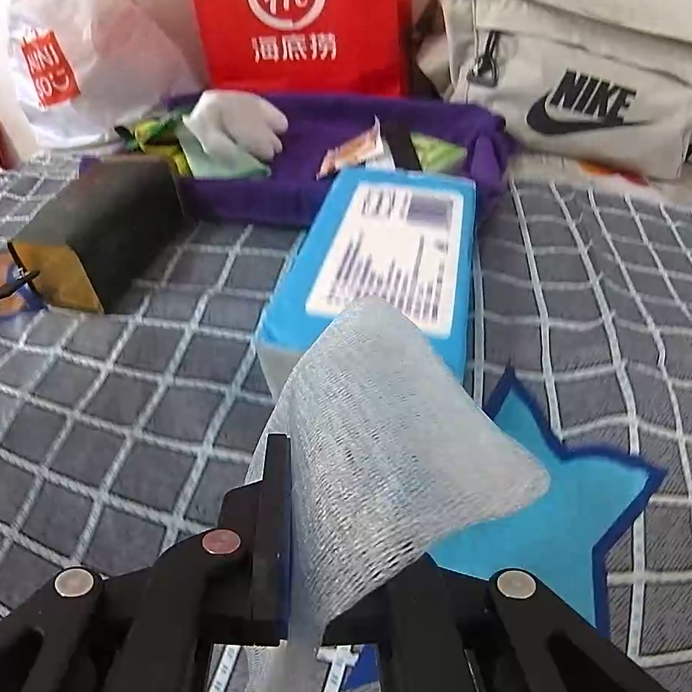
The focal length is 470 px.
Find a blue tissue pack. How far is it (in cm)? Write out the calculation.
Location: (382, 259)
Opposite edges: (279, 281), (474, 281)
Apparent size = 474 - 279 = 195 px
Real size ≈ 9.4 cm
Depth = focal length × real size / apparent size = 470 × 9.4 / 195 = 22.7 cm
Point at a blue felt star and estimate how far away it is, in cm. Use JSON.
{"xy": [529, 525], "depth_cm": 17.4}
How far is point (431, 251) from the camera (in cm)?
22.6
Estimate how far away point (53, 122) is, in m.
0.511
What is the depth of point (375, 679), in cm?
14.1
